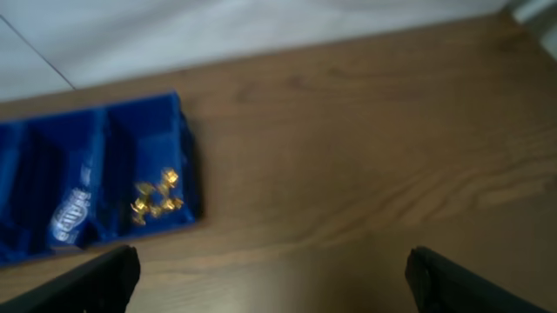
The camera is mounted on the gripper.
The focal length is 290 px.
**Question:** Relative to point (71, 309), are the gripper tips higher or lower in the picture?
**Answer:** higher

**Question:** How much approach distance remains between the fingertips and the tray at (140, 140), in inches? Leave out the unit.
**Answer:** 12.3

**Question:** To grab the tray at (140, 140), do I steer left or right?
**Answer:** left

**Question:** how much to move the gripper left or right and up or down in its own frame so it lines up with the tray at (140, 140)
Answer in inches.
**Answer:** 8.3 left and 4.1 down

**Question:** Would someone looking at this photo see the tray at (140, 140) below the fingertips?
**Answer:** no

